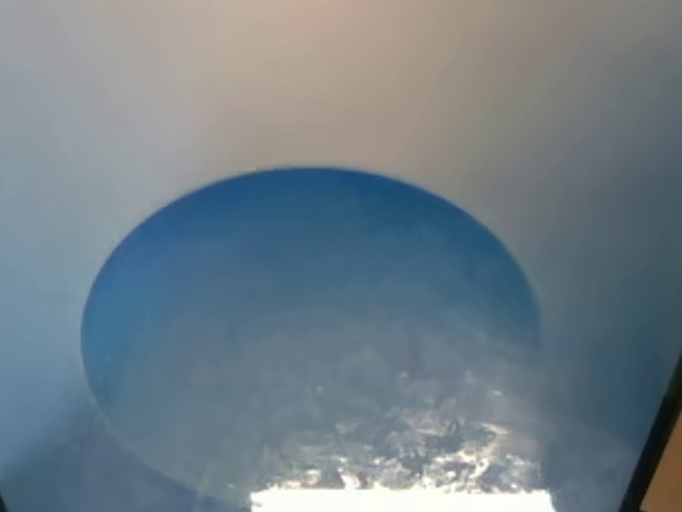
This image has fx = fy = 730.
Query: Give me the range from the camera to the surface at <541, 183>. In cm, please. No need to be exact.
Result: 7cm
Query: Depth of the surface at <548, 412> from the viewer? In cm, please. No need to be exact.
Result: 8cm
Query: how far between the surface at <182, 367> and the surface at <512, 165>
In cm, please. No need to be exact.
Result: 4cm
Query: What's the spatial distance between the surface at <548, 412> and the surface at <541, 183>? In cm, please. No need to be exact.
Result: 3cm
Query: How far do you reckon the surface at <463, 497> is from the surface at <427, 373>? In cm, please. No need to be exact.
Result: 2cm
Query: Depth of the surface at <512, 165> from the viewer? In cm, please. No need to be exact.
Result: 7cm
